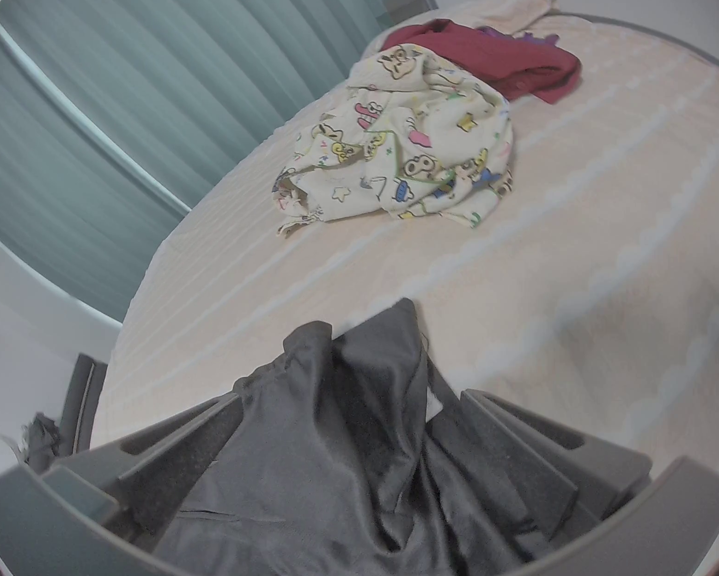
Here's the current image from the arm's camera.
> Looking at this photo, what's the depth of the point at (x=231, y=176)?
888 mm.
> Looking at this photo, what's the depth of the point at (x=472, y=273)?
167 mm.
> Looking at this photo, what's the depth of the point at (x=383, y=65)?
204 mm.
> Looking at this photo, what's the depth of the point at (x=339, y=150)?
271 mm.
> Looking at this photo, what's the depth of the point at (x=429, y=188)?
192 mm.
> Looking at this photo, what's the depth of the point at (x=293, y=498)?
132 mm.
